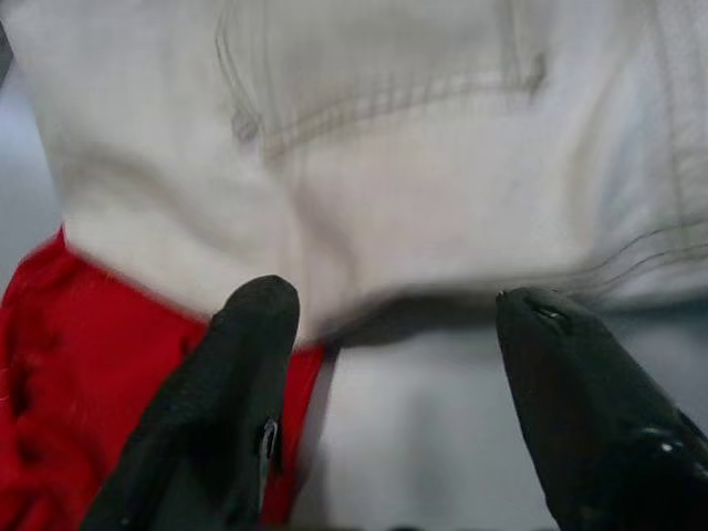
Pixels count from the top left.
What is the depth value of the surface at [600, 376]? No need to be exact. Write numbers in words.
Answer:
Sixty-five millimetres
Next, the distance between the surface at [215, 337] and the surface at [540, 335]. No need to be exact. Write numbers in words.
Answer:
Fifty-five millimetres
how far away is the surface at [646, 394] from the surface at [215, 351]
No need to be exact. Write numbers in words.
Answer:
Sixty-two millimetres
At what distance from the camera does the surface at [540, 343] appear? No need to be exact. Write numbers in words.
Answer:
Seventy-eight millimetres
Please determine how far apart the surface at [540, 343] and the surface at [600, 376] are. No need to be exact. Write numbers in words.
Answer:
Fourteen millimetres
